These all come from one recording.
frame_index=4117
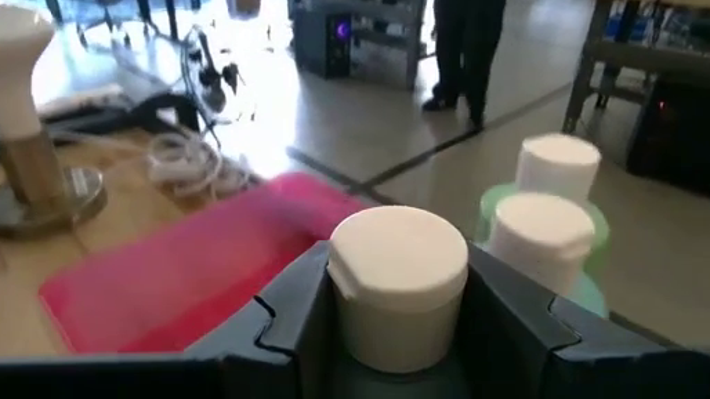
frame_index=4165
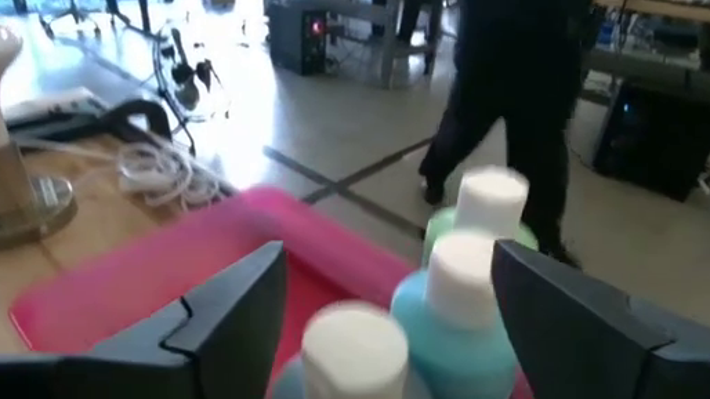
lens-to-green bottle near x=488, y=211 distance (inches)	7.1
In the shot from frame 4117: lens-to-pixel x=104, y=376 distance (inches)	1.4
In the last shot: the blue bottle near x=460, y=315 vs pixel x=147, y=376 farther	blue bottle near x=460, y=315
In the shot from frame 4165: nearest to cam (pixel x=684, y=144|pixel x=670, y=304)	pixel x=670, y=304
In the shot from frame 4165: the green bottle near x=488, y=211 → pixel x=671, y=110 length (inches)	94.2
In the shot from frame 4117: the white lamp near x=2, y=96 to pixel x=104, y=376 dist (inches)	15.8
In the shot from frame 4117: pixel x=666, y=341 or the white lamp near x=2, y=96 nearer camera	white lamp near x=2, y=96
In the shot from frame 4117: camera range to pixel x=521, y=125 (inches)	110.7
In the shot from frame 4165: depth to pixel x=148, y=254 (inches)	11.9
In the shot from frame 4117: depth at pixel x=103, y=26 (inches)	168.3
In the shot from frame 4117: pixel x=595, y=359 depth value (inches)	2.2
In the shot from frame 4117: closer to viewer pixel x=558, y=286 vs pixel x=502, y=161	pixel x=558, y=286
